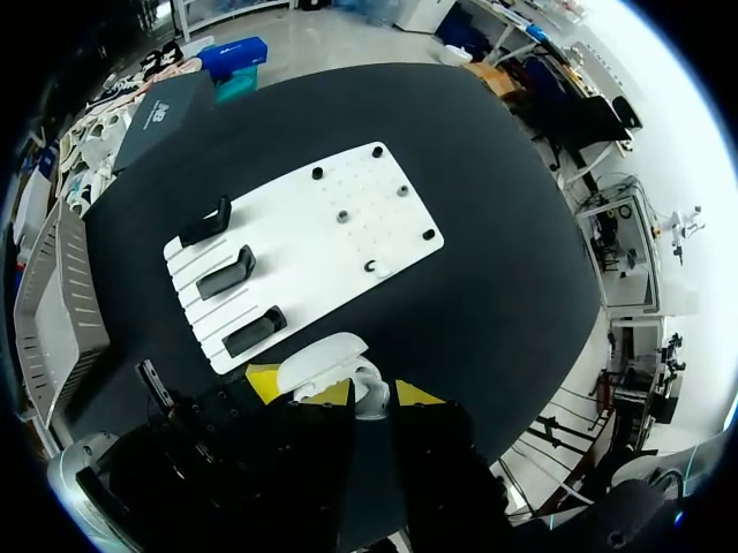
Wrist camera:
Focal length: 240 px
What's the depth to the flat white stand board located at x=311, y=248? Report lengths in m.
0.242 metres
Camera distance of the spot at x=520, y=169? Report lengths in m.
0.353 metres
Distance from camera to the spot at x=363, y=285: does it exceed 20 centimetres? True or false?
True
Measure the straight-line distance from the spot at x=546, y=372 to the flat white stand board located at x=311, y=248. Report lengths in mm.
423 millimetres
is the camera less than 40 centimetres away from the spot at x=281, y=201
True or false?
True
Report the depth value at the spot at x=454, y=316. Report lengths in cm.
28.7 centimetres
